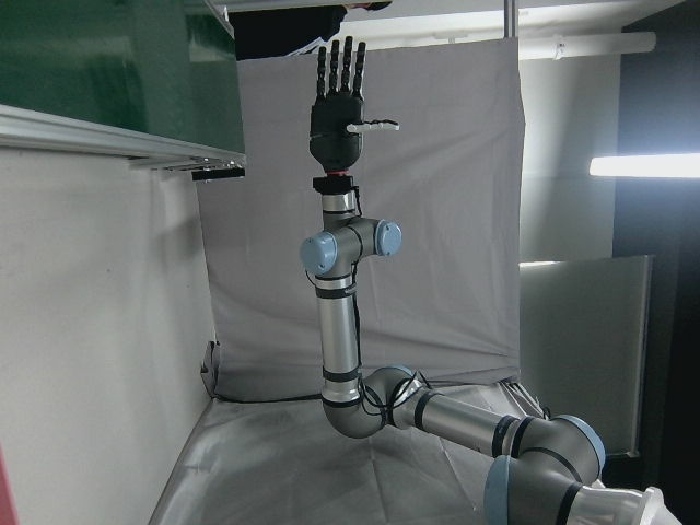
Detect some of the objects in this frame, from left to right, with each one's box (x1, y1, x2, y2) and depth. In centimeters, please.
- green glass board: [0, 0, 244, 153], 63.9 cm
- gray fabric curtain: [198, 39, 524, 400], 153.1 cm

